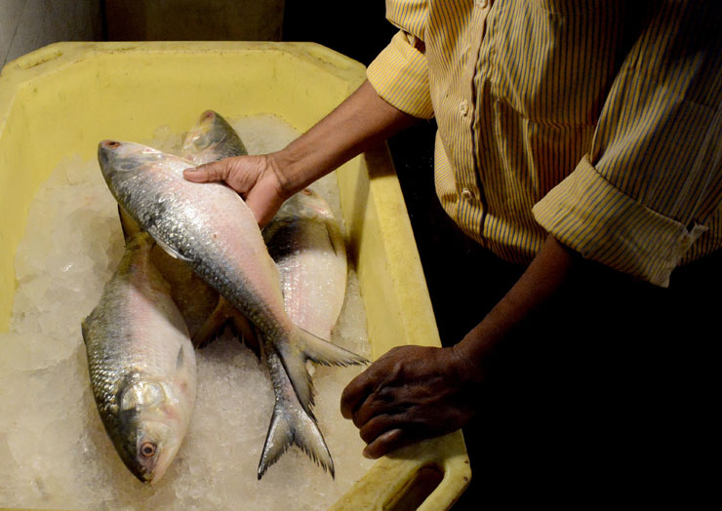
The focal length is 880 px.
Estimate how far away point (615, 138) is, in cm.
83.6
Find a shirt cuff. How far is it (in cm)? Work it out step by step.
Position in the image: (613, 226)
Opposite edges: (546, 195), (681, 257)
Apparent size = √((681 - 546)² + (257 - 195)²) = 149 px
True size ≈ 14.5 cm
Depth = focal length · true size / apparent size = 880 · 14.5 / 149 = 85.6 cm
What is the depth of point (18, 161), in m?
1.228
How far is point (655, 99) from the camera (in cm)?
80.1
